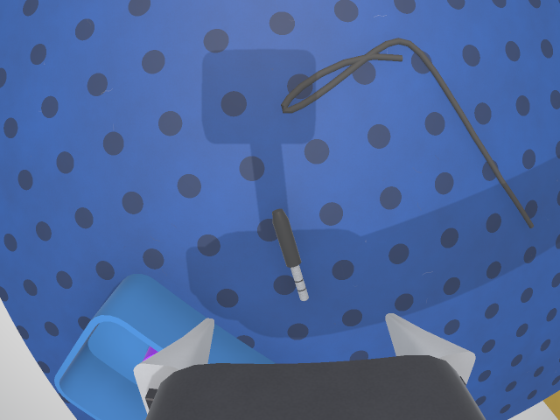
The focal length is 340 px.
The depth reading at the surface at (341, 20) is 19.5 centimetres.
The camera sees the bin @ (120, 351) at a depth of 25.1 centimetres.
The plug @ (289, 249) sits 22.3 centimetres from the camera.
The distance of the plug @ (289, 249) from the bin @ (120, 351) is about 17.2 centimetres.
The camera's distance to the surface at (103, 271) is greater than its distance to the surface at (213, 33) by 4.0 centimetres.
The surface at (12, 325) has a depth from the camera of 113.3 centimetres.
